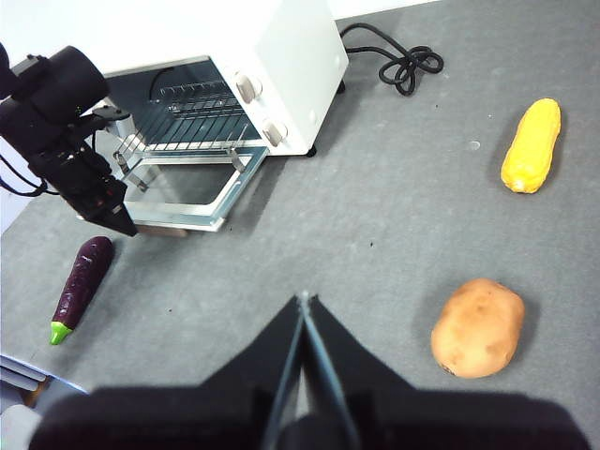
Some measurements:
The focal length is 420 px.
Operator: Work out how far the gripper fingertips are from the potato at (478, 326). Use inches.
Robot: 10.1 in
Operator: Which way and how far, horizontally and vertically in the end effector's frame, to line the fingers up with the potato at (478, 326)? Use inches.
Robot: 5.4 in to the right, 5.1 in down
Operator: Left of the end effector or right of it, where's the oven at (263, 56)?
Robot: left
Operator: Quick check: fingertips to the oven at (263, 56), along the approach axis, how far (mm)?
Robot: 411 mm
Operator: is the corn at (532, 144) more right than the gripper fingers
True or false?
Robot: true
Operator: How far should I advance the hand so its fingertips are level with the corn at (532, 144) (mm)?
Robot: 331 mm
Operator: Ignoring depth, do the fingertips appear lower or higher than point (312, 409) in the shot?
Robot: higher
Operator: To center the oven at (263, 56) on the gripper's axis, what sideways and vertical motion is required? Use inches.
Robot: 1.9 in to the left, 3.0 in up
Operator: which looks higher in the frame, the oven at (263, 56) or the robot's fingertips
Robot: the oven at (263, 56)
